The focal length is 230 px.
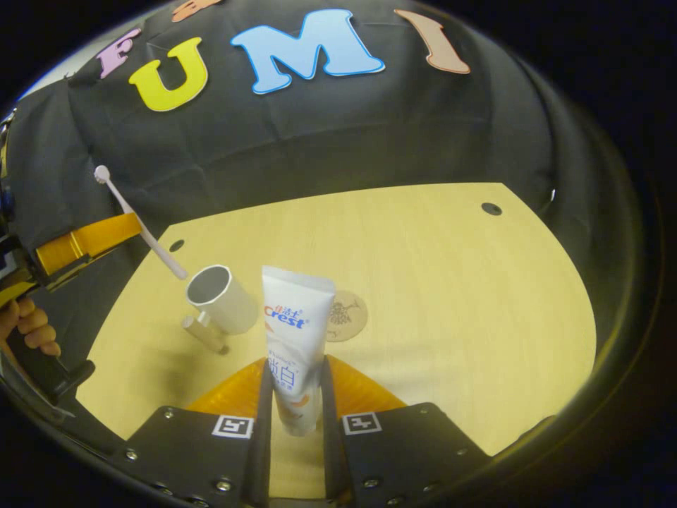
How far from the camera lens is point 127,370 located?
0.233 meters

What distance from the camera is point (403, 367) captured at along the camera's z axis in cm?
24.9

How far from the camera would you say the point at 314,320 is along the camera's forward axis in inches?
3.81

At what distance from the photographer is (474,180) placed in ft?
1.855

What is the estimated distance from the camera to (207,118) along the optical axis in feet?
1.572

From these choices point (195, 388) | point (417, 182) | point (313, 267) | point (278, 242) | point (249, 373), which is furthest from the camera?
point (417, 182)

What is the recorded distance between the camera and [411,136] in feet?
1.645

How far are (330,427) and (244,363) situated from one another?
262 millimetres

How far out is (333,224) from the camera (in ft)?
1.656

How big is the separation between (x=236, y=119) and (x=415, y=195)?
54.9 centimetres

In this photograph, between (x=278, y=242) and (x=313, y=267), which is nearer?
(x=313, y=267)

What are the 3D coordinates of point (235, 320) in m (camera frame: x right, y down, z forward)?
(-0.143, 0.109, 0.285)

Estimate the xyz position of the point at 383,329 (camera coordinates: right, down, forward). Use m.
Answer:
(0.067, 0.117, 0.297)

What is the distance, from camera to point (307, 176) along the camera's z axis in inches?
24.28

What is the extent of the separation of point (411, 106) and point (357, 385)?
63.1cm

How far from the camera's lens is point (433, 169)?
22.09 inches

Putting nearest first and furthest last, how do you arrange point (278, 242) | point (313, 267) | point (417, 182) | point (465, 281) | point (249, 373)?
1. point (249, 373)
2. point (465, 281)
3. point (313, 267)
4. point (278, 242)
5. point (417, 182)

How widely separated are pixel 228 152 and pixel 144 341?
24.52 inches

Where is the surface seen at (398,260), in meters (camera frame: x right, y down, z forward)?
(0.107, 0.013, 0.392)

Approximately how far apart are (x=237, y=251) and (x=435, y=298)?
0.418 m

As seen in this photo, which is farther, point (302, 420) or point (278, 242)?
point (278, 242)

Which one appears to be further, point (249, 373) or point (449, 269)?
point (449, 269)

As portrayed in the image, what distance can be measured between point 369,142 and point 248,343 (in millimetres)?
584
